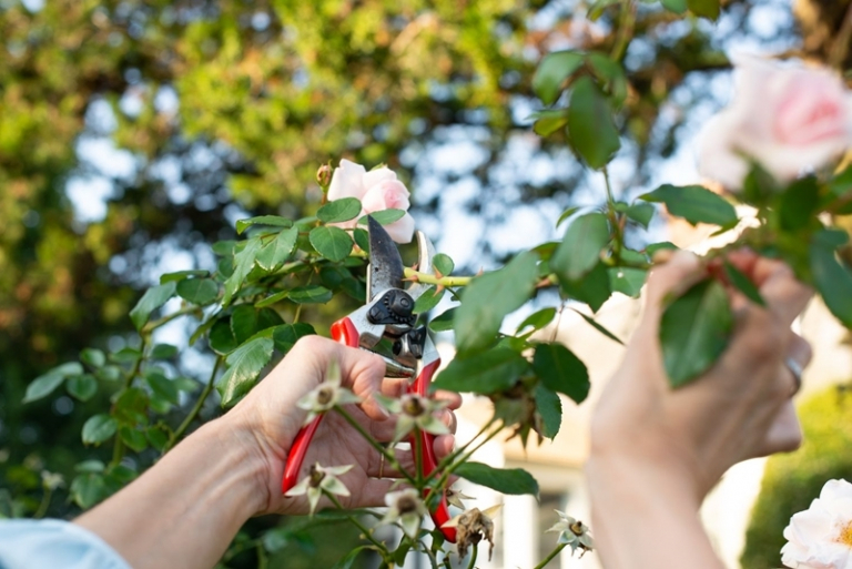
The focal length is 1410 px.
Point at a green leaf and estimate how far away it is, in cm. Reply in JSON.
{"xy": [695, 331], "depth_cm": 63.4}
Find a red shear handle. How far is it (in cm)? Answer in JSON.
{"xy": [429, 453], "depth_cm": 88.4}
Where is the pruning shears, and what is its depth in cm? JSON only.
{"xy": [405, 348], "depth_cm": 93.8}
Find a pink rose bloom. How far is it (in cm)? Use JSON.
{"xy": [373, 195], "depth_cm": 98.1}
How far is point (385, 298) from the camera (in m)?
0.929
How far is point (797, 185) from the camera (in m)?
0.621
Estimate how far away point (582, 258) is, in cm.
67.1
